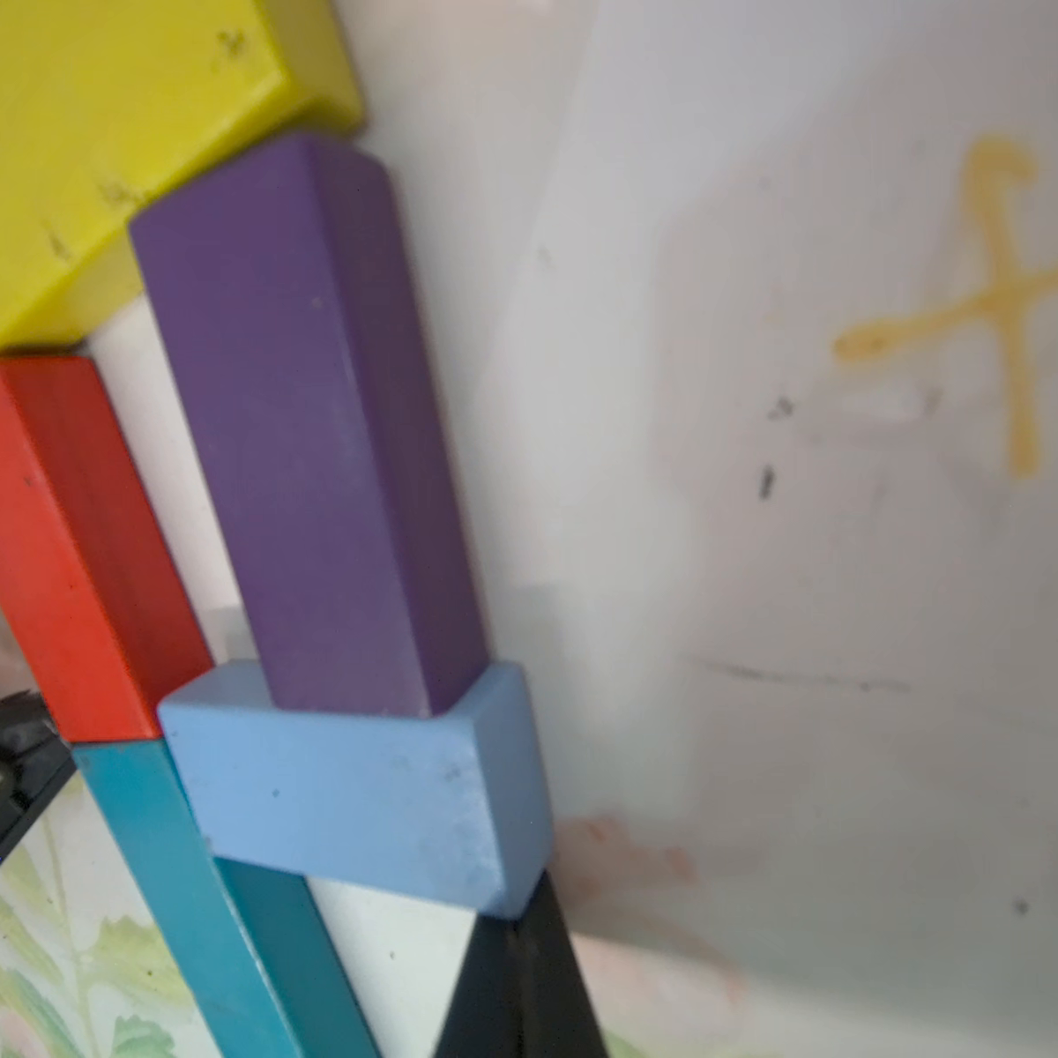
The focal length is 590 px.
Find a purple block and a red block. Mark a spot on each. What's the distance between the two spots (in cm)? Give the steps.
Purple block: pixel (269, 251), depth ≈ 6.3 cm
Red block: pixel (22, 435), depth ≈ 9.1 cm
Gap across the image ≈ 5.1 cm
Depth gap = 9.1 − 6.3 = 2.8 cm
Total distance = √(gap across the image² + depth gap²) = √(5.1² + 2.8²) = 5.8 cm
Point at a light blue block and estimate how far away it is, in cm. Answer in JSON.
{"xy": [386, 802], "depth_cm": 8.0}
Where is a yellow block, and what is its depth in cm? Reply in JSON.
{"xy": [69, 104], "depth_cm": 6.9}
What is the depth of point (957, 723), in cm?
6.3
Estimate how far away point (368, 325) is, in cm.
6.5
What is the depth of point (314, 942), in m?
0.118
